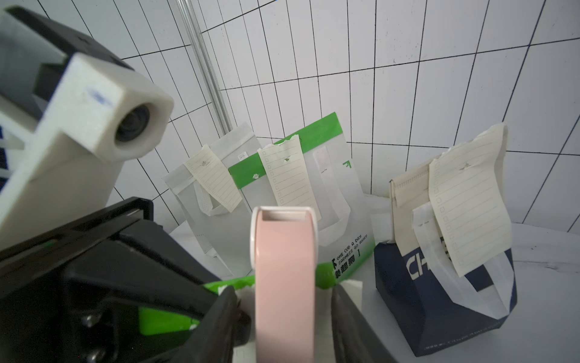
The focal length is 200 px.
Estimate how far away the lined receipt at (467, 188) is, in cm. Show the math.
True size ≈ 12.7 cm
Opposite edges: (465, 143), (473, 269)
Size in pixels = √((473 - 465)² + (269 - 143)²) = 126 px
Distance from the camera = focal length × true size / size in pixels = 200 × 12.7 / 126 = 20.2 cm
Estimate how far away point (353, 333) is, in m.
0.066
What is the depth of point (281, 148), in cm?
30.4
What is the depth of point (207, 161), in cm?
42.3
